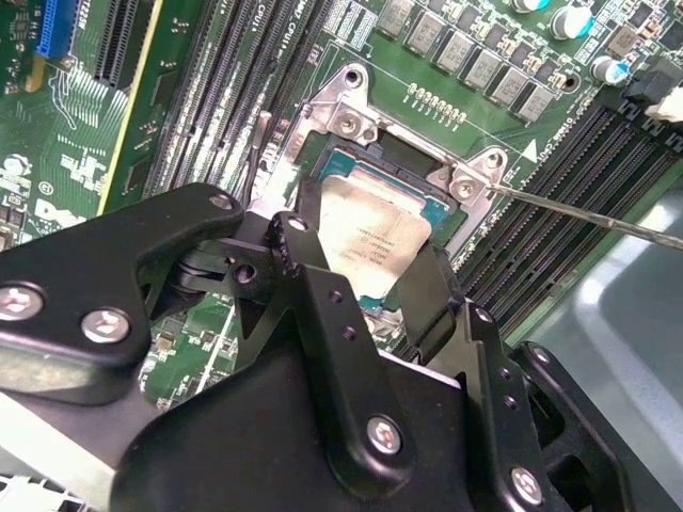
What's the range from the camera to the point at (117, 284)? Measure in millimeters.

70

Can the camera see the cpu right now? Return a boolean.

true

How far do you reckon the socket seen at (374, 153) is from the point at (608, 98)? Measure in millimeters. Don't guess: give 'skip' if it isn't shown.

76

